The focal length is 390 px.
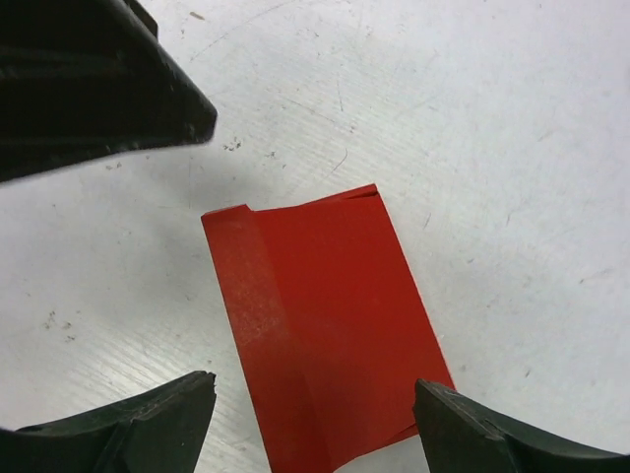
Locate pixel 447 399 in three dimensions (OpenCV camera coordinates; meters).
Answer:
(0.040, 0.048, 0.114)

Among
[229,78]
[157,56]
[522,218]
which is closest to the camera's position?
[157,56]

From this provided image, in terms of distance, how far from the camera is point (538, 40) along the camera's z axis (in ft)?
0.925

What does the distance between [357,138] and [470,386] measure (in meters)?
0.166

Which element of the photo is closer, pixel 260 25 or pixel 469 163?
pixel 469 163

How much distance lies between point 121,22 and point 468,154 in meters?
0.220

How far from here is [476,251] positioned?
0.238 meters

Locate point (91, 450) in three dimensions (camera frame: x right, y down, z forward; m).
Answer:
(-0.041, 0.040, 0.071)

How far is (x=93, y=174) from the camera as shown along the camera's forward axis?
0.815 feet

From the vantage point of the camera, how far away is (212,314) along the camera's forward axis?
0.226m

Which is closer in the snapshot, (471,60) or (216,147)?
(216,147)

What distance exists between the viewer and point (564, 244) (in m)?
0.240

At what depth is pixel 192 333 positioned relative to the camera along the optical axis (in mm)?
223

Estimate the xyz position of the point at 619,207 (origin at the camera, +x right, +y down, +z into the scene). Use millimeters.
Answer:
(198, -18, 248)

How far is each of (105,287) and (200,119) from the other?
0.488 feet

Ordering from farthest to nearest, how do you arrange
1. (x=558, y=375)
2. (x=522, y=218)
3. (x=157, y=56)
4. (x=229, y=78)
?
(x=229, y=78) > (x=522, y=218) > (x=558, y=375) > (x=157, y=56)

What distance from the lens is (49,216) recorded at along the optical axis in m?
0.241

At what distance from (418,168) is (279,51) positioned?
13.0 centimetres

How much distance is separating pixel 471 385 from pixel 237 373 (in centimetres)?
13.2

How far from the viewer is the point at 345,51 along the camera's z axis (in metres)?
0.277

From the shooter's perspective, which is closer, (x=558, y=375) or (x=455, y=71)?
(x=558, y=375)

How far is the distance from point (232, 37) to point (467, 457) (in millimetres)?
286

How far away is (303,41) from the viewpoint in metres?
0.278
